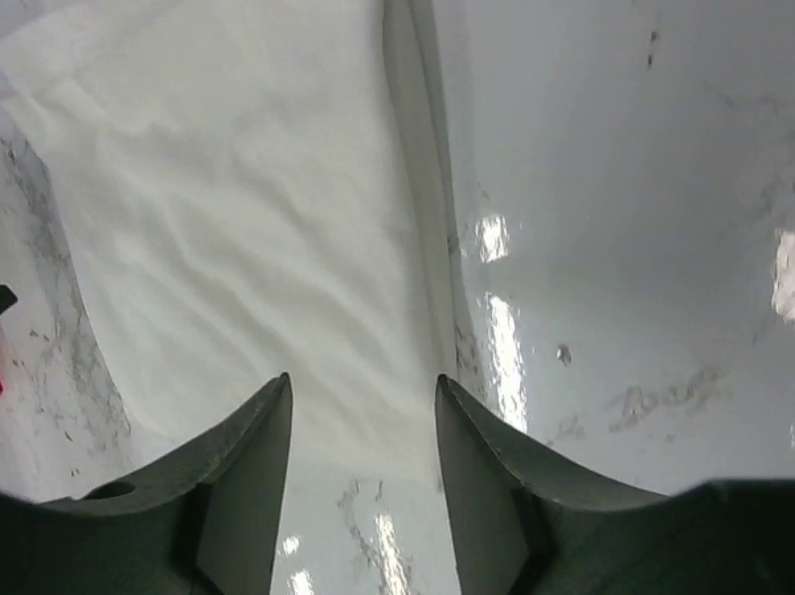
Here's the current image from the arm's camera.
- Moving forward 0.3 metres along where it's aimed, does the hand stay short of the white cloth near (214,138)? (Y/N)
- N
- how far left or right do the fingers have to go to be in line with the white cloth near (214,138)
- Close to 6.5 centimetres left.
